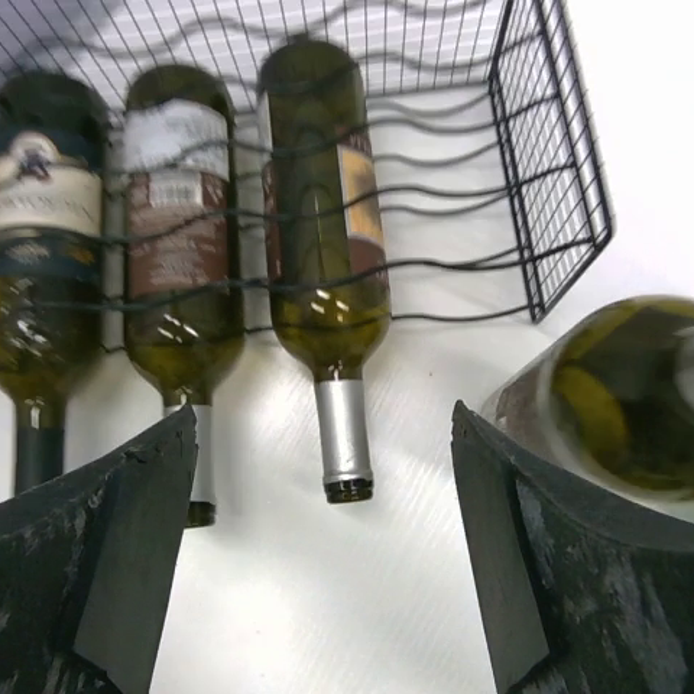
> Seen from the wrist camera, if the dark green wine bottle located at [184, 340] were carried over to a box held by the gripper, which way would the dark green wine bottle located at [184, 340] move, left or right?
right
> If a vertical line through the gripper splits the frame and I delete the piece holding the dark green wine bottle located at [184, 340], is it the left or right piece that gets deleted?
left
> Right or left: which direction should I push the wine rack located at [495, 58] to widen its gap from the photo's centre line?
right
